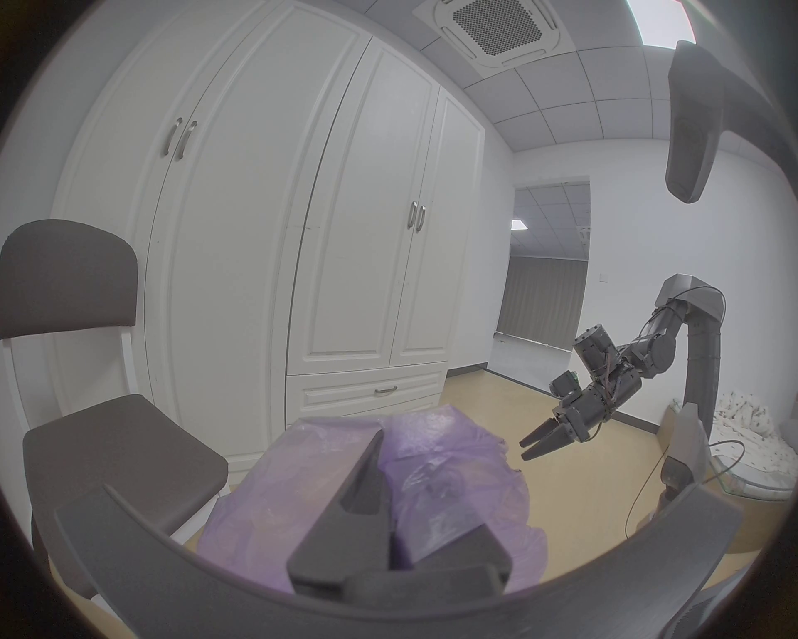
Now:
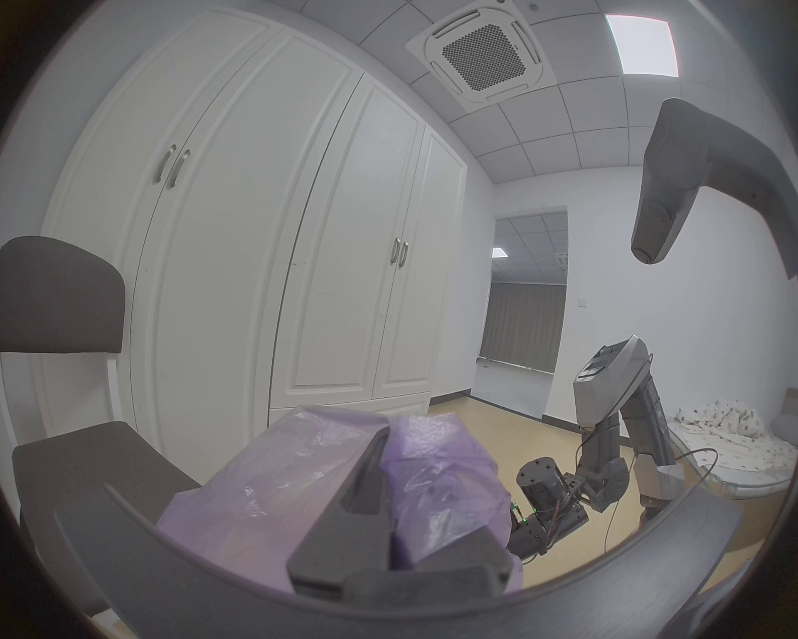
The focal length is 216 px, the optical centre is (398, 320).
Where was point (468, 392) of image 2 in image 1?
[484, 365]
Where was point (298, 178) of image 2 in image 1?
[309, 142]
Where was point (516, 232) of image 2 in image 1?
[537, 203]
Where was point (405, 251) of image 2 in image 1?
[422, 216]
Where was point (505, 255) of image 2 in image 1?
[525, 227]
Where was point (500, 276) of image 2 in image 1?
[519, 249]
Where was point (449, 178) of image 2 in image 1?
[466, 142]
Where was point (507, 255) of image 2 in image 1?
[527, 228]
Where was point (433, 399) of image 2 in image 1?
[449, 371]
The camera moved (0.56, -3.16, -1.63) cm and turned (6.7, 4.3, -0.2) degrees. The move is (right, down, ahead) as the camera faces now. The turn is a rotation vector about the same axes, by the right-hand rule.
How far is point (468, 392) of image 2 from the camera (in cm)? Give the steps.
In image 1: (484, 365)
Lens distortion: small
Without the rotation = (484, 365) rotated by (-6.7, -4.3, 0.2) degrees = (468, 391)
Shift in y = 391 - 392 = -1 px, too small to triangulate
Estimated depth ~ 263.2 cm
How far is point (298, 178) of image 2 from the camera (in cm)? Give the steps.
In image 1: (309, 142)
Lens distortion: too large to triangulate
Estimated depth ~ 53.9 cm
